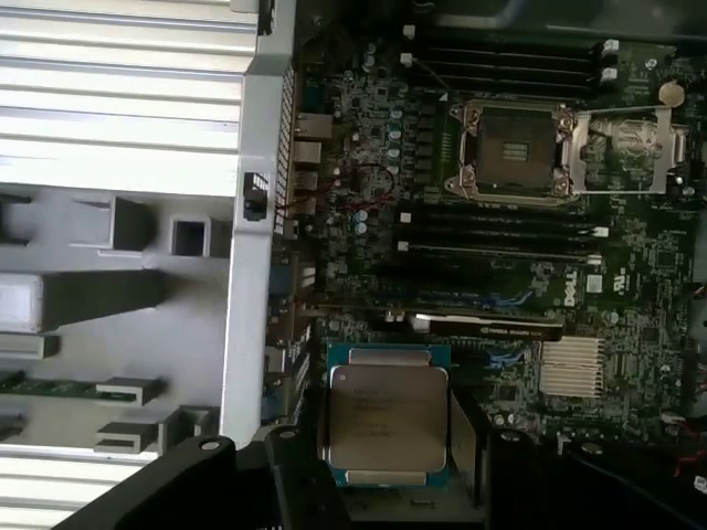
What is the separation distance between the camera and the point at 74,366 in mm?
348

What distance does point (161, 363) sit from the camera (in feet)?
1.143

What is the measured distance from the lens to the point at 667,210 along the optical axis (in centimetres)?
32.9

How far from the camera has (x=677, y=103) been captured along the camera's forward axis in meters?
0.321

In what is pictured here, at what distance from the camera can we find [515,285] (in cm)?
32.9

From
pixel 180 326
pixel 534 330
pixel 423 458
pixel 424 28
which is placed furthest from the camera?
pixel 180 326

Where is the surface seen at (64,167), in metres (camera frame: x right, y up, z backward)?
(-0.236, 0.084, -0.352)

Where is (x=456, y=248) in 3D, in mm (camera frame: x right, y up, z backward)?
(75, 16, -322)

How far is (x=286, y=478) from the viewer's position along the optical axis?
0.293ft

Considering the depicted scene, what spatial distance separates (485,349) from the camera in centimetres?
33.0

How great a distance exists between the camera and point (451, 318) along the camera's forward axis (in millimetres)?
259

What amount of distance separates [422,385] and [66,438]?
0.335 meters

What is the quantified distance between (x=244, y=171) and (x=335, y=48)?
0.648 ft

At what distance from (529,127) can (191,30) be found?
278 mm

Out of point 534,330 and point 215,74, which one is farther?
point 215,74

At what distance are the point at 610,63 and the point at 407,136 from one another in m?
0.154

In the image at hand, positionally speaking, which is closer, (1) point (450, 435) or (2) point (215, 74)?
(1) point (450, 435)
